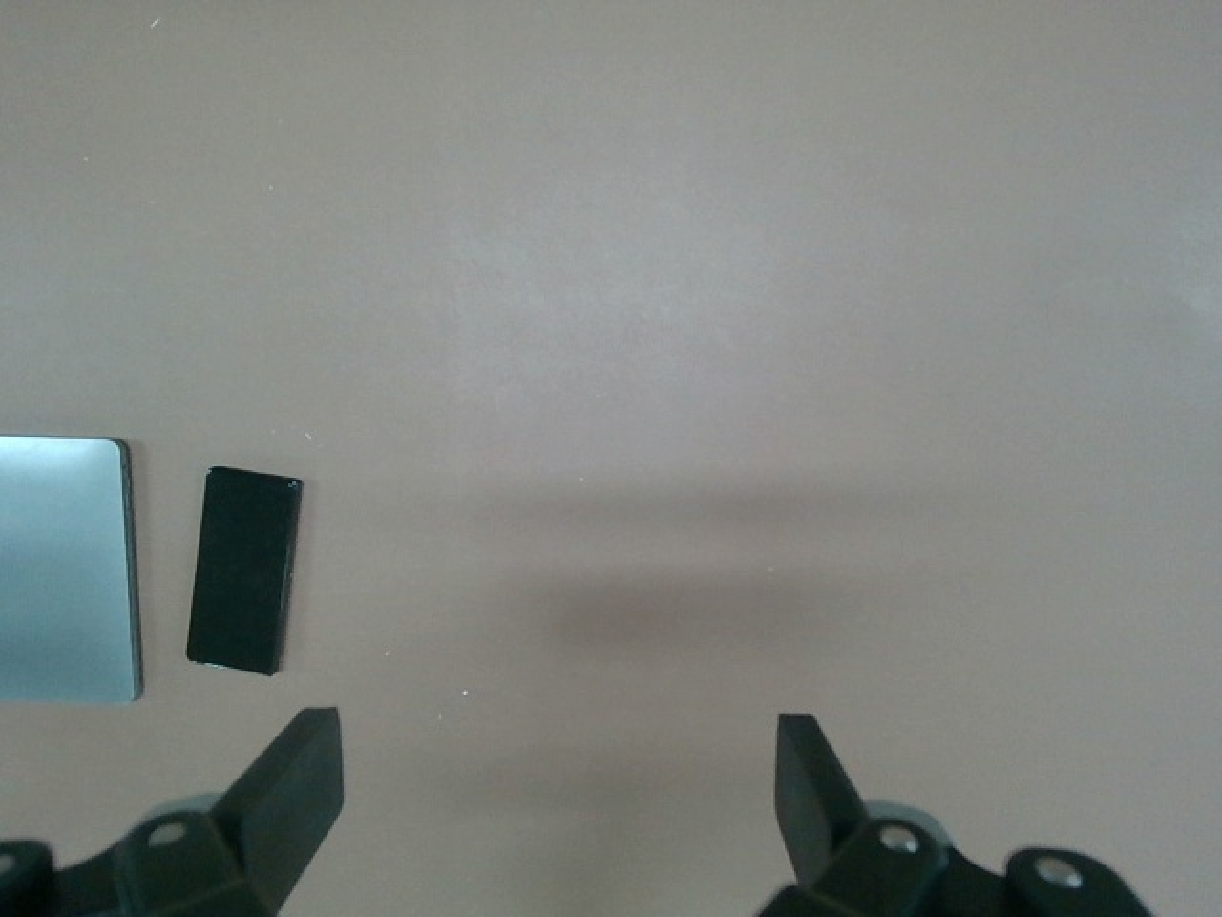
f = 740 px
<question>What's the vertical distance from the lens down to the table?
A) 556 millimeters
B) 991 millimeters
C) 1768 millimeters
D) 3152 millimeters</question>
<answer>A</answer>
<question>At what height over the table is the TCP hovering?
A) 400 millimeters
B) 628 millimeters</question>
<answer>A</answer>
